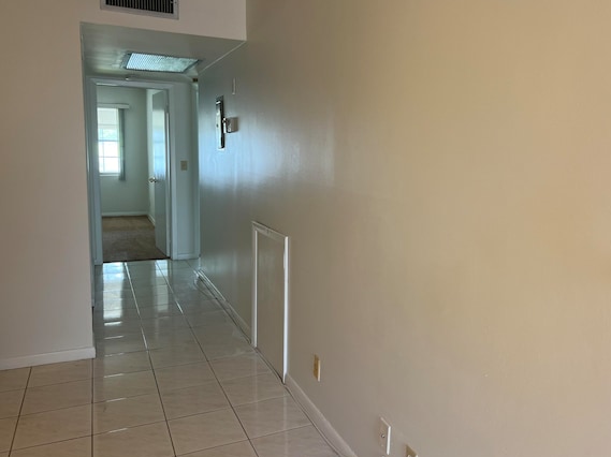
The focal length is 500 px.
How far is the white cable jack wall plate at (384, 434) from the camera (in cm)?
185.9
